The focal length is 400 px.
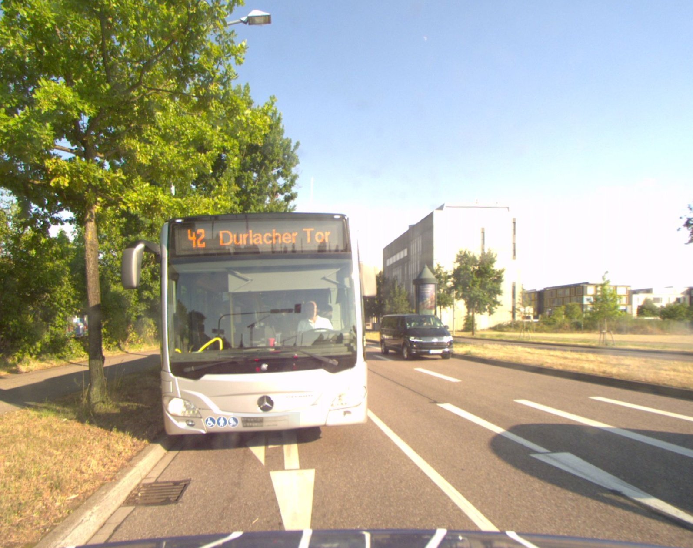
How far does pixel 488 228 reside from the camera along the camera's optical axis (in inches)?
3258

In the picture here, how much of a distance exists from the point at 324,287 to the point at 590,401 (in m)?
6.60

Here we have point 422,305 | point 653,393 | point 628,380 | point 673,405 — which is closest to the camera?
point 673,405

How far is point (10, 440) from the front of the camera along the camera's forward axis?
185 inches

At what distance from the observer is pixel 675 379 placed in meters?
9.87

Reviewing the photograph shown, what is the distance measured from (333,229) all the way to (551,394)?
698 centimetres

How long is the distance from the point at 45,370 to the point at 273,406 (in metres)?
11.6

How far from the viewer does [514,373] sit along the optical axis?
41.6ft

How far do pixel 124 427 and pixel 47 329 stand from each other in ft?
35.5

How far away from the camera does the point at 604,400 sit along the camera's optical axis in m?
8.30

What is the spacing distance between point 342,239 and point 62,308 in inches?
514

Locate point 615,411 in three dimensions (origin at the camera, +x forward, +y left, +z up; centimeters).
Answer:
(734, -477, -248)

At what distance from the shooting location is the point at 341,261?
4.91m

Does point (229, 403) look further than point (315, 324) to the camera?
No

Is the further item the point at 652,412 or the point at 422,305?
the point at 422,305

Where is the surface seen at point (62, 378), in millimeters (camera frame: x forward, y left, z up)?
(10320, 8205, -2946)

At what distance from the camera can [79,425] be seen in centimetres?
529

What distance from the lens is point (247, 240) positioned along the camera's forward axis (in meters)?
4.73

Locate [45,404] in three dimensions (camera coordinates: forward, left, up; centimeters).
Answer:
(706, 604, -257)

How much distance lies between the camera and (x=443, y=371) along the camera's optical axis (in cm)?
1341

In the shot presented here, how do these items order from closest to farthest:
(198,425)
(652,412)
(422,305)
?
1. (198,425)
2. (652,412)
3. (422,305)

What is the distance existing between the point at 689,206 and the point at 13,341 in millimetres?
29359

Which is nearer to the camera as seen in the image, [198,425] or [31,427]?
[198,425]
